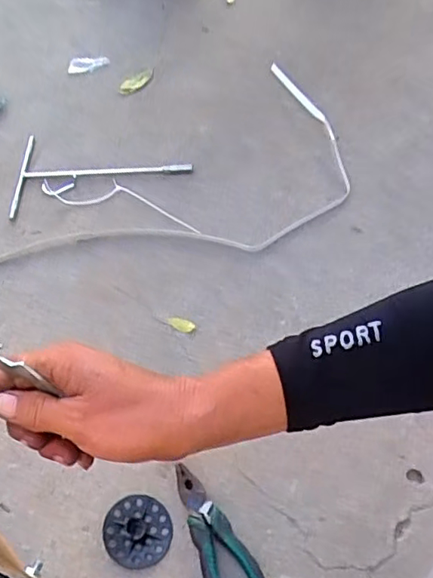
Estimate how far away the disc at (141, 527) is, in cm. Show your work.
Endpoints: (137, 494), (137, 570)
True size ≈ 8.4 cm
Size in pixels = 570 - 494 = 76 px
Focal length ≈ 560 px
Depth = focal length * true size / size in pixels = 560 * 8.4 / 76 = 61.9 cm
